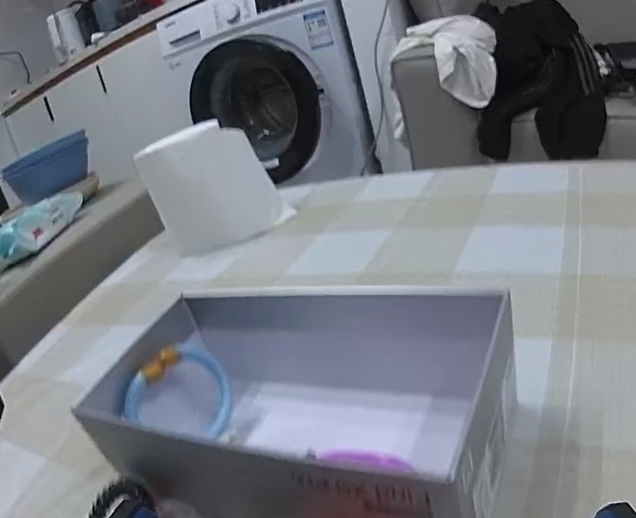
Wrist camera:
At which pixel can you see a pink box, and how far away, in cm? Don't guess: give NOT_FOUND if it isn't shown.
NOT_FOUND

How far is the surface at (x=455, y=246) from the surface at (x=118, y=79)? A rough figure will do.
175 cm

